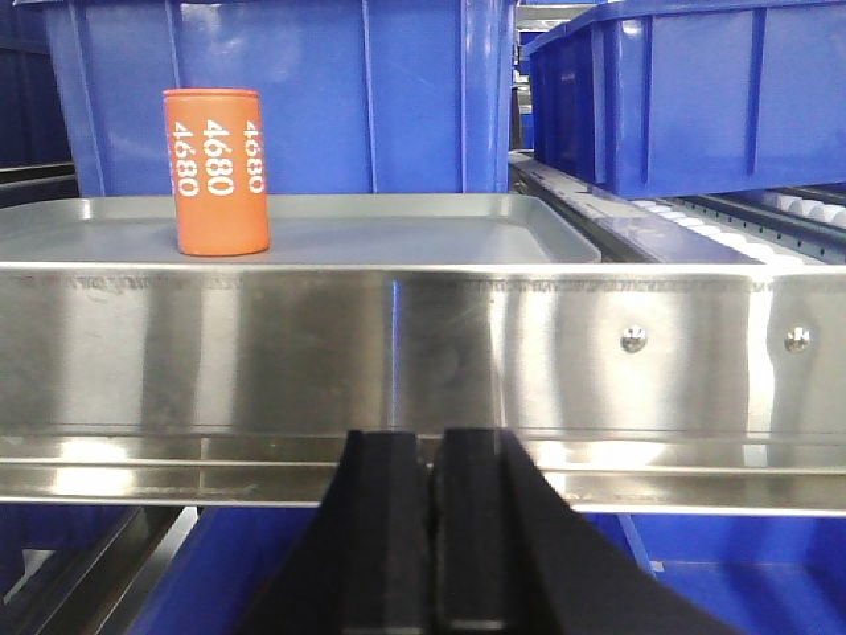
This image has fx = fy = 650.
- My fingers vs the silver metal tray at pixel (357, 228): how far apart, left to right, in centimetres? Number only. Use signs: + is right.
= -3.9
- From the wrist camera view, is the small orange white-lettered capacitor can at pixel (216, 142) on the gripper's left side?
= Yep
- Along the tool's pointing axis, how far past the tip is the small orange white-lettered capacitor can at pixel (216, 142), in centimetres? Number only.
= 22.2
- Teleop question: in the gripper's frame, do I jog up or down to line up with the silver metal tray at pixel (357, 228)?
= down
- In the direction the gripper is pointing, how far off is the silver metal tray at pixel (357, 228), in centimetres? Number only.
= 31.7
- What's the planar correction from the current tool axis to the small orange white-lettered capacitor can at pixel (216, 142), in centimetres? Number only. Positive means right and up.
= [-9.7, 2.6]
